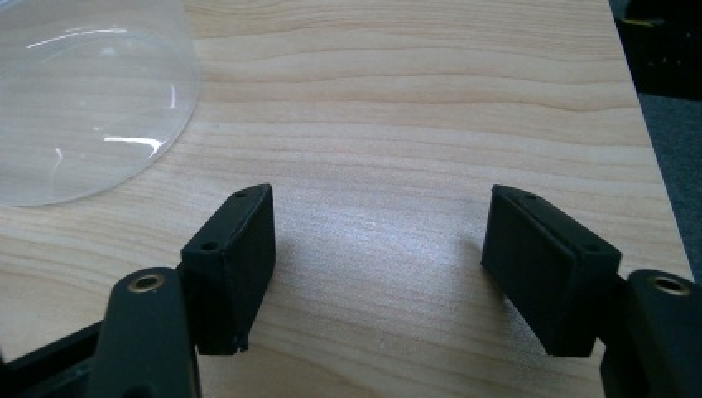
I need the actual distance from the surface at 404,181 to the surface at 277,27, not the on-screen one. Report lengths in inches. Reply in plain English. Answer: The surface at 404,181 and the surface at 277,27 sit about 3.7 inches from each other.
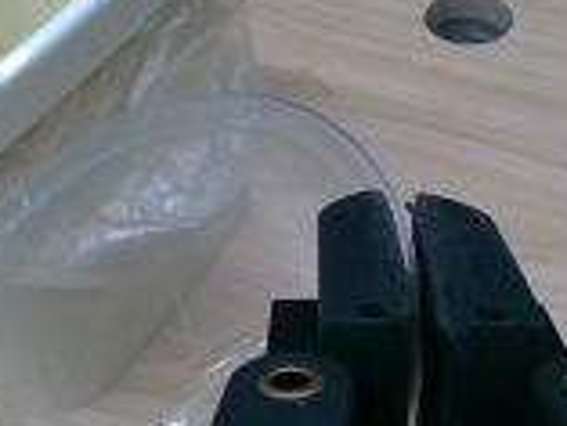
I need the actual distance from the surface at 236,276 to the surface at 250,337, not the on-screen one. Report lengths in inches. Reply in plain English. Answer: The surface at 236,276 and the surface at 250,337 sit about 0.6 inches from each other.
